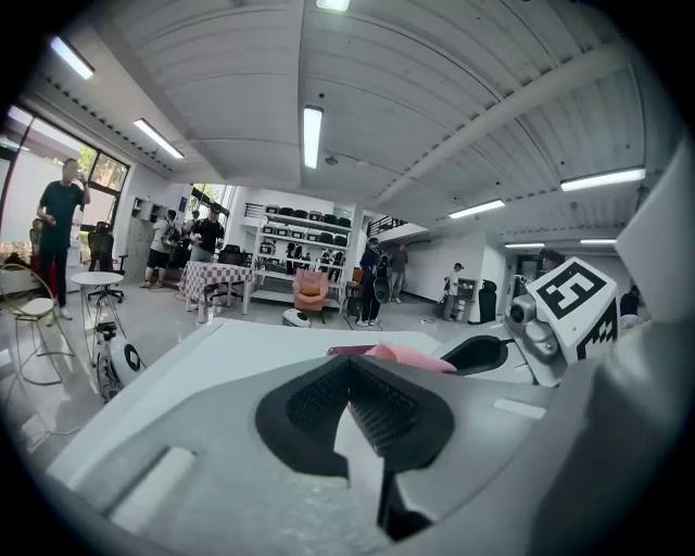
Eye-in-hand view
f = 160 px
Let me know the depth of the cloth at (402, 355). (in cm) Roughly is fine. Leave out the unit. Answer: 12
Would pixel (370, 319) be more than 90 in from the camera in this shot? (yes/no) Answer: yes
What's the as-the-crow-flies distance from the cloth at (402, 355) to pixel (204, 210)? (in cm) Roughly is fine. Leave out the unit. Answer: 786
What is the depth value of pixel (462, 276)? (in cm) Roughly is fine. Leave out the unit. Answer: 450
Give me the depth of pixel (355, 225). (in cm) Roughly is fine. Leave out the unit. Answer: 402
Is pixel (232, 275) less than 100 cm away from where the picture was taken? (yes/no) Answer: no
